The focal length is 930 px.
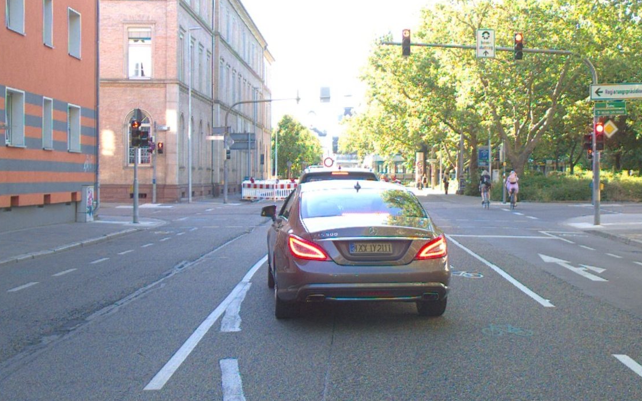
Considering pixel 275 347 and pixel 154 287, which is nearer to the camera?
pixel 275 347

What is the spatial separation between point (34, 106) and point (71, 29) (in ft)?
16.2

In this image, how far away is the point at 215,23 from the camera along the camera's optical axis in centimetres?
6017

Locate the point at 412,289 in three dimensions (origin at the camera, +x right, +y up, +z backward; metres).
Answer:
(0.90, -0.83, -9.12)

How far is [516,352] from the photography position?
26.4ft

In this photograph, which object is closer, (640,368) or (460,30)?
(640,368)

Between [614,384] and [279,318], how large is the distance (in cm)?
410

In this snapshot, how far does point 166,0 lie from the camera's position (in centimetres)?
4783

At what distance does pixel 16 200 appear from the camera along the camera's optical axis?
24083 mm

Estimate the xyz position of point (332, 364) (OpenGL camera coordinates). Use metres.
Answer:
(0.10, -1.26, -7.54)

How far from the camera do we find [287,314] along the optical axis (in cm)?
969

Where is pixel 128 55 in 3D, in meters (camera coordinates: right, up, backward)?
(-9.86, 7.08, -48.10)

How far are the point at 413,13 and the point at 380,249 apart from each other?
65404 mm

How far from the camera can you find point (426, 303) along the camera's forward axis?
10020 mm

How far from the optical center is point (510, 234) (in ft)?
79.9

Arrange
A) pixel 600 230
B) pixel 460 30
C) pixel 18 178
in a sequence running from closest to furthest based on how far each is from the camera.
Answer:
pixel 18 178, pixel 600 230, pixel 460 30

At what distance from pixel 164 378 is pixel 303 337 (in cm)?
192

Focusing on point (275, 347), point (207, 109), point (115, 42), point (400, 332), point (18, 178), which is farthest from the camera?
point (207, 109)

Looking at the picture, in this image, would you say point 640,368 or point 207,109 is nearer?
point 640,368

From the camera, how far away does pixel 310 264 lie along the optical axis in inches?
361

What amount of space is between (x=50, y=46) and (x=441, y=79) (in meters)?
37.6

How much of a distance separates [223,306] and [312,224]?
213 cm

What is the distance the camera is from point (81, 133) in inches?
1156
